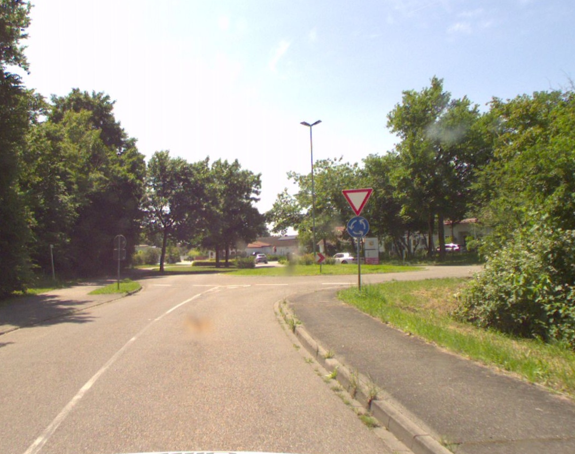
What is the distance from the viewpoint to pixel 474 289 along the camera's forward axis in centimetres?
1306

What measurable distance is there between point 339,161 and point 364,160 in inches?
98.0

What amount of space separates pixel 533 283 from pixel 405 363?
17.7ft

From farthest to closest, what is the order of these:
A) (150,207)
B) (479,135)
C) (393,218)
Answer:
1. (393,218)
2. (479,135)
3. (150,207)

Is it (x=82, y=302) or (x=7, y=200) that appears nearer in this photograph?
(x=82, y=302)

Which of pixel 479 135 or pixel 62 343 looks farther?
pixel 479 135

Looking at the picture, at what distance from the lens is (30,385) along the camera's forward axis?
5.76 meters

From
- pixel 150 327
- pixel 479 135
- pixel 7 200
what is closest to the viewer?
pixel 150 327

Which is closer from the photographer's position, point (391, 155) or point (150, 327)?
point (150, 327)

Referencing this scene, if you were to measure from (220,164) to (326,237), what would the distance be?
15.7 meters

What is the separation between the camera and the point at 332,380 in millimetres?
6625

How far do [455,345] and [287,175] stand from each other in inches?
2151

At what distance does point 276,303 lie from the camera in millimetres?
16192

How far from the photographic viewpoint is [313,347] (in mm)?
7949

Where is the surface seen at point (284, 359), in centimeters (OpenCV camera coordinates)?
(-12, 194, 772)

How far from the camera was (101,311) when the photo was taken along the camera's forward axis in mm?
14555

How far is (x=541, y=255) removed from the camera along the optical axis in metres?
11.4

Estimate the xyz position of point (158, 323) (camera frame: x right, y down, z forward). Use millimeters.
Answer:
(-2987, 2162, 11313)

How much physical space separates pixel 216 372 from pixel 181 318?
593cm

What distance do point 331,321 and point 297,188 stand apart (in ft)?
172

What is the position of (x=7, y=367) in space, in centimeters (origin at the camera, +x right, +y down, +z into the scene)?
(-412, 203, 689)

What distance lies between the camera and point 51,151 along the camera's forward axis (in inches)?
1221

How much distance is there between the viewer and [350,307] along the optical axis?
13215 mm
